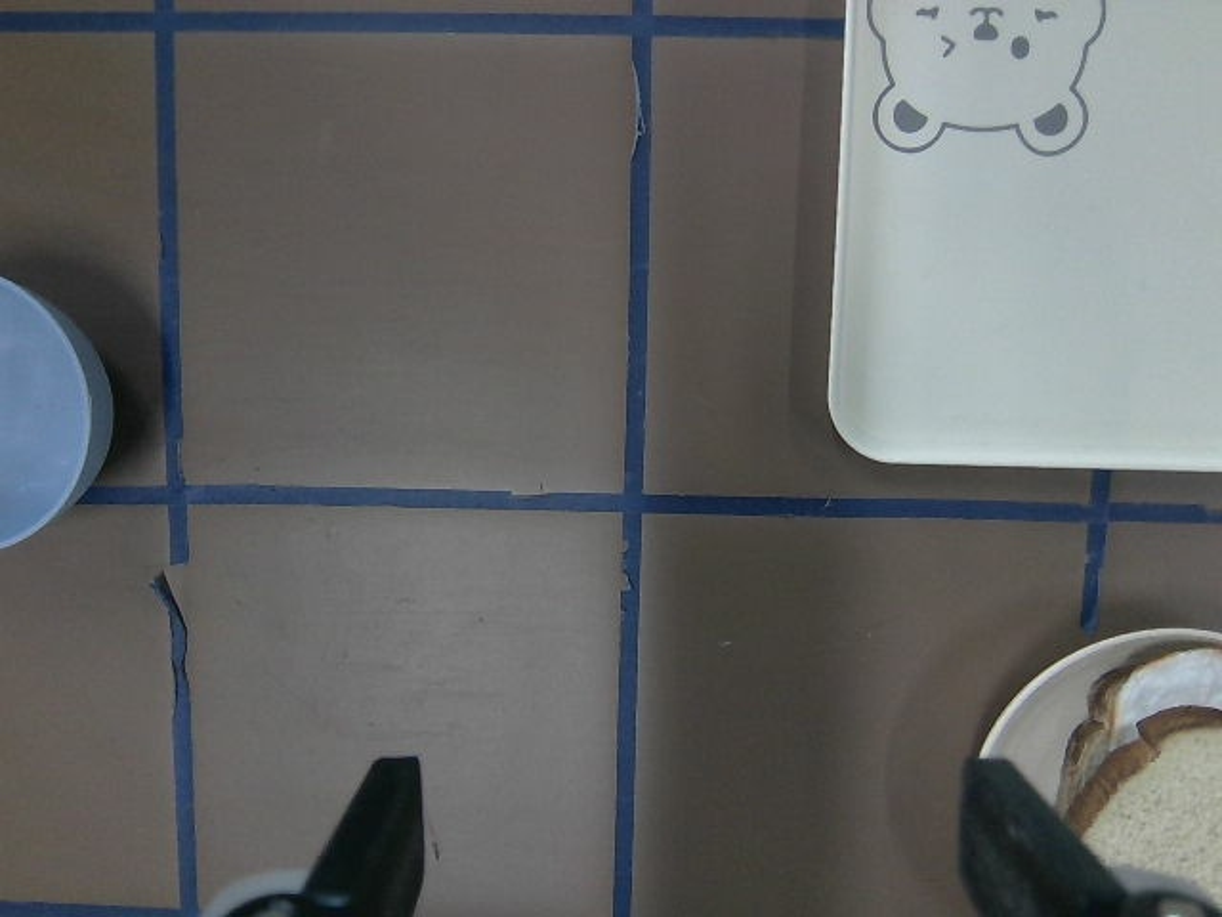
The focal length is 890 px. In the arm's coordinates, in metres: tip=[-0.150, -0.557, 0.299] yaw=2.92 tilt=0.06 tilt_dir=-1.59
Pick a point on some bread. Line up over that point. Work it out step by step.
Bread: pixel (1148, 810)
Spot straight below the gripper: (652, 539)
Gap right in the picture ≈ 0.241 m
Gap up in the picture ≈ -0.135 m
Picture right, in the arm's axes = (cos(yaw), sin(yaw)) = (cos(2.92), sin(2.92)) = (-0.976, 0.220)
Picture up, in the arm's axes = (-sin(yaw), cos(yaw)) = (-0.220, -0.976)
Move = gap right * picture right + gap up * picture up = 0.241 * (-0.976, 0.220) + (-0.135) * (-0.220, -0.976) = (-0.206, 0.185) m
Target = tip + move = (-0.150, -0.557) + (-0.206, 0.185) = (-0.356, -0.372) m
Distance to move = sqrt((-0.206)^2 + 0.185^2) = 0.277 m
Lined up already (within 0.02 m)? 0.277 >= 0.02, so no
